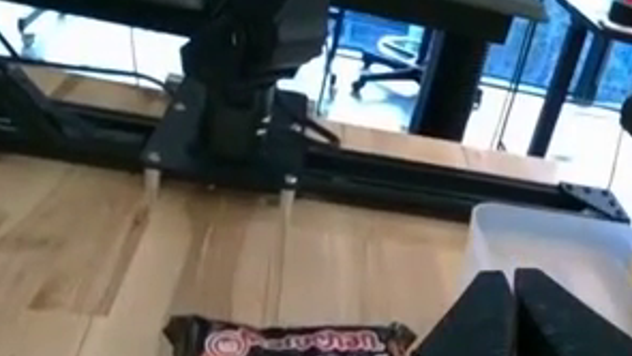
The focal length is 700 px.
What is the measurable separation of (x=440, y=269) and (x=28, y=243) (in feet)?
0.948

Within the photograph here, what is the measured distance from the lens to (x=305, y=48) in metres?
0.564

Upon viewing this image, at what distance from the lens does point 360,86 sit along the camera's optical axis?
3.407 metres

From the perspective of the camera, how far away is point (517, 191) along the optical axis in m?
0.668

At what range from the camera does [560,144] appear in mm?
2991

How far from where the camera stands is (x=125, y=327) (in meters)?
0.438

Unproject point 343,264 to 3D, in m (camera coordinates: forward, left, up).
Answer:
(0.531, -0.023, -0.065)

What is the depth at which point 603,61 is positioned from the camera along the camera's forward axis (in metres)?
3.363

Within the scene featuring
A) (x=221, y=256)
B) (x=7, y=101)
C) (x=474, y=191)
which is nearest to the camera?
(x=221, y=256)

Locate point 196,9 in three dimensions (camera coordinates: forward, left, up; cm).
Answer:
(84.8, 13.4, 19.6)

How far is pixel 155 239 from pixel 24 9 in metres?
0.485

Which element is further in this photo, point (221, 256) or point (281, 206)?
point (281, 206)

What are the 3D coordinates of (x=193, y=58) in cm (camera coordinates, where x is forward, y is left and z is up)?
(57.5, 9.2, 9.4)

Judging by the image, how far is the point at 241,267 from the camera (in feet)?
1.669

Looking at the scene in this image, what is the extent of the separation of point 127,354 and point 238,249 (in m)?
0.130

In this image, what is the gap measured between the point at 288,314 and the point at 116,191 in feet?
0.611

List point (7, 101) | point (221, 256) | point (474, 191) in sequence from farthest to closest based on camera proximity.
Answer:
point (474, 191) > point (7, 101) > point (221, 256)

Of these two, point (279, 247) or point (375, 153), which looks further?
point (375, 153)

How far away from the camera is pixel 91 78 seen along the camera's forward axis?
75.9 centimetres

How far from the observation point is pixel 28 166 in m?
0.584

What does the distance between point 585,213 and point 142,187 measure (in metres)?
0.406

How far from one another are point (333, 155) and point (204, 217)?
0.149 metres

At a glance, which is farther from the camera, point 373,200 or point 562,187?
point 562,187
